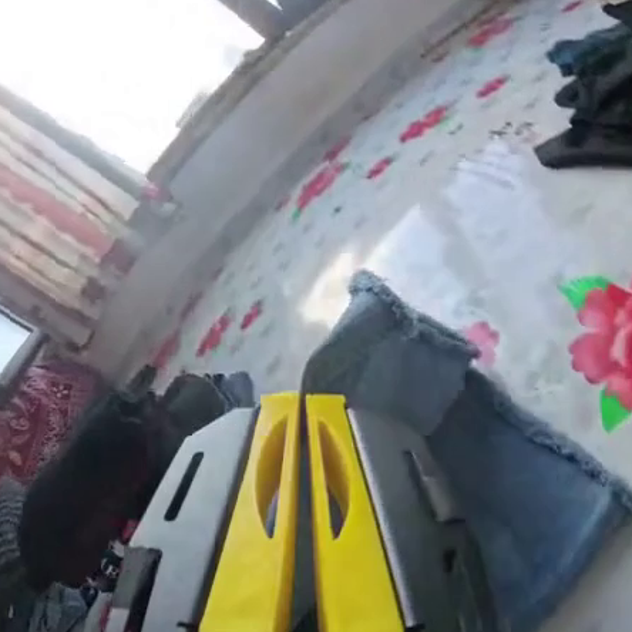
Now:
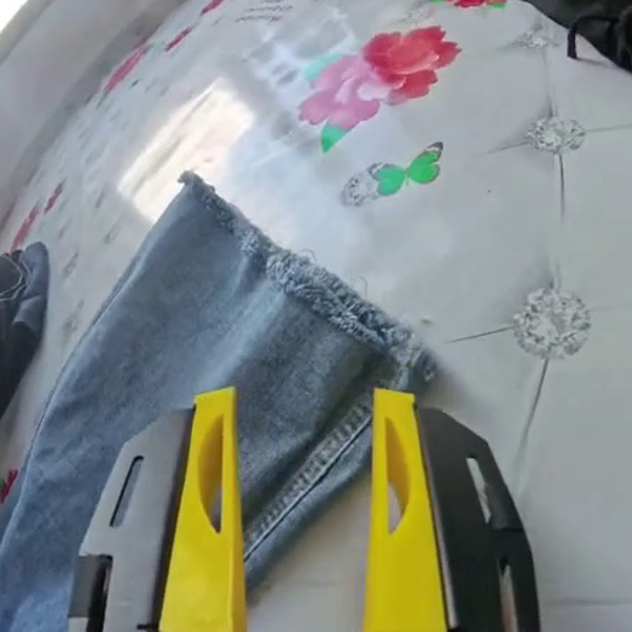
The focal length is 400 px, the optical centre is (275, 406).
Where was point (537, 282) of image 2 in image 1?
out of view
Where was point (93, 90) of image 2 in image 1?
[283, 196]
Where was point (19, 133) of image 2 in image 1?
[207, 226]
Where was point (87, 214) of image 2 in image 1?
[302, 364]
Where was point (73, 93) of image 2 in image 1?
[263, 195]
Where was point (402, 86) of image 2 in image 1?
out of view
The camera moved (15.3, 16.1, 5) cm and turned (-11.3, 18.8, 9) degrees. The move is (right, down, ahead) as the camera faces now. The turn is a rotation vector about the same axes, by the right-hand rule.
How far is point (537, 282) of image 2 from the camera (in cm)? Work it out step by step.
Match in image 1: out of view, so can't triangulate
Estimated depth ~ 20.7 cm
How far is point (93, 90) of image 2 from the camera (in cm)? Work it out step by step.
Match in image 1: (283, 196)
Lens distortion: too large to triangulate
Estimated depth ~ 133.7 cm
